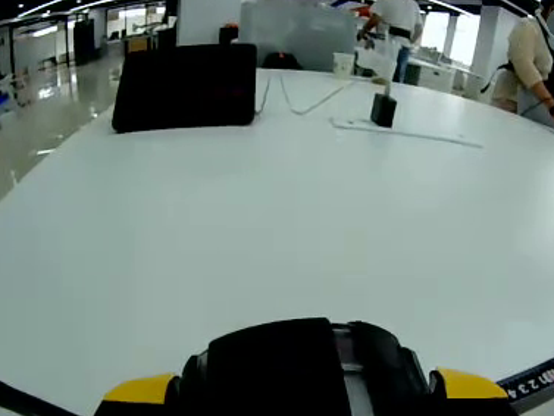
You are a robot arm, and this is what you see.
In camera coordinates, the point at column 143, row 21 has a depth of 4.650 metres.
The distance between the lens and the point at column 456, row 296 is 0.203 metres.
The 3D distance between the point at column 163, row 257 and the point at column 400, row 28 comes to 2.963 metres.
